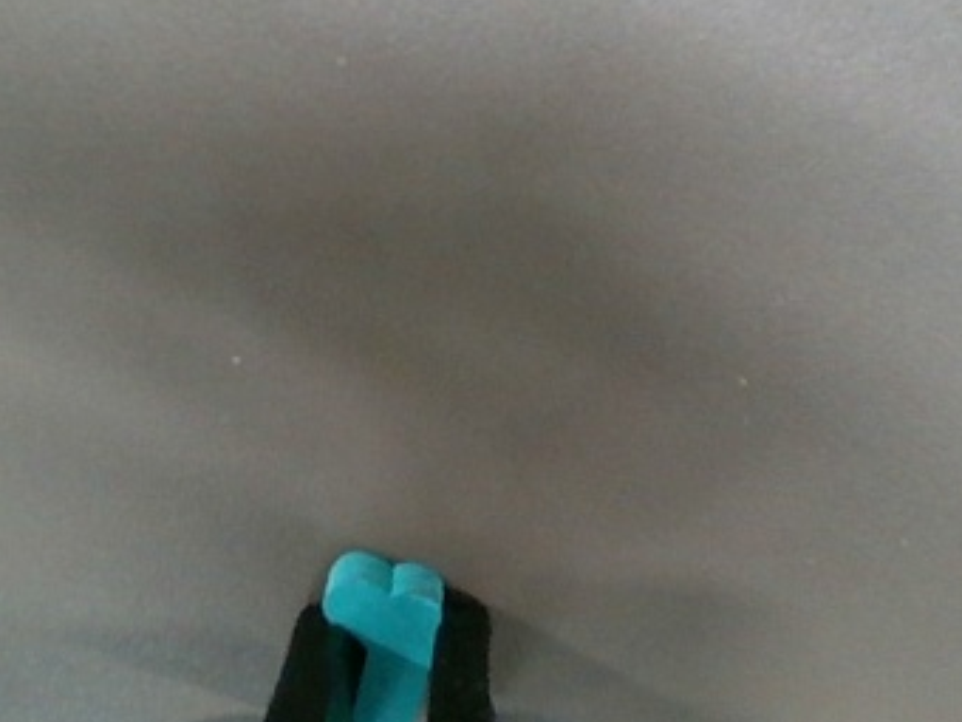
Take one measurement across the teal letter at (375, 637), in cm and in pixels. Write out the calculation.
Physical size: about 2.2 cm
Endpoints: (359, 715), (391, 563)
Size in pixels = sqrt((391 - 359)^2 + (715 - 563)^2) = 155 px
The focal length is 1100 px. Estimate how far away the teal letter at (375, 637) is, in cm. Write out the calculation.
Depth = focal length * physical size / size in pixels = 1100 * 2.2 / 155 = 15.6 cm
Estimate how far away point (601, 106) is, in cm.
13.3
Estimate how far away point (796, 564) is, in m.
0.151
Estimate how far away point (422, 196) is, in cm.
13.7
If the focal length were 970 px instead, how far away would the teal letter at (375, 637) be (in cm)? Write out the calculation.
Depth = focal length * physical size / size in pixels = 970 * 2.2 / 155 = 13.8 cm
